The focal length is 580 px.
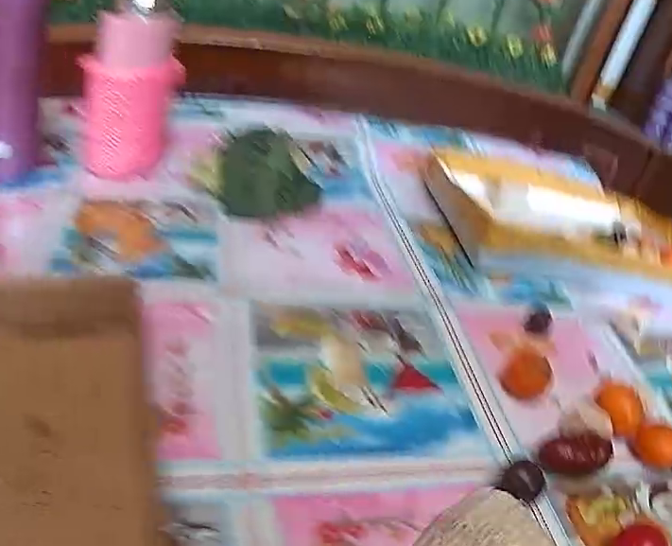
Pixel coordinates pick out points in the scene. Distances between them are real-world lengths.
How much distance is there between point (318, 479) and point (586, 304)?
1.038ft

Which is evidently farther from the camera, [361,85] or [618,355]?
[361,85]

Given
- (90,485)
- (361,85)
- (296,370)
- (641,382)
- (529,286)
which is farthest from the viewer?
(361,85)

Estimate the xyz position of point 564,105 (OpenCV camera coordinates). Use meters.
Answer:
(0.599, -0.492, 1.491)

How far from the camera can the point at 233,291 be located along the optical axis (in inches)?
15.22

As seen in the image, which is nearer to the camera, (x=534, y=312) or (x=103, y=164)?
(x=534, y=312)

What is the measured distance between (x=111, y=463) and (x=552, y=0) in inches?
63.24

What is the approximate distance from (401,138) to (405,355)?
38.4 cm

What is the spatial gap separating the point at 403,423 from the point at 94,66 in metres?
0.40

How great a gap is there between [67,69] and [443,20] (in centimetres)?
92.4

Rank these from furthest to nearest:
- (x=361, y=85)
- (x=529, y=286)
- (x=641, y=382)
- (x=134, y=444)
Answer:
(x=361, y=85)
(x=529, y=286)
(x=641, y=382)
(x=134, y=444)

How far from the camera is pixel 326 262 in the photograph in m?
0.44

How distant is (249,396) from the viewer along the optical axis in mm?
308

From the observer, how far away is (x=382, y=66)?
136.0 centimetres

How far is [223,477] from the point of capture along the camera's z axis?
0.849 ft

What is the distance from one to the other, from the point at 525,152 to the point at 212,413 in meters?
0.59

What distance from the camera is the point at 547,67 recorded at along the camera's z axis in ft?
4.89

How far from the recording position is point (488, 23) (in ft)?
4.74

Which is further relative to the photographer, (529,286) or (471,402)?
(529,286)

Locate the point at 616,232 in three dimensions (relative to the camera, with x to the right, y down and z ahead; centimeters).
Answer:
(30.5, -5.6, 59.3)

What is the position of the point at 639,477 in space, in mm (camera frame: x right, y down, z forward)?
(184, 121, 303)

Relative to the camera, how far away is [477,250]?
471 millimetres

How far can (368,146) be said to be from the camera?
65.1 cm
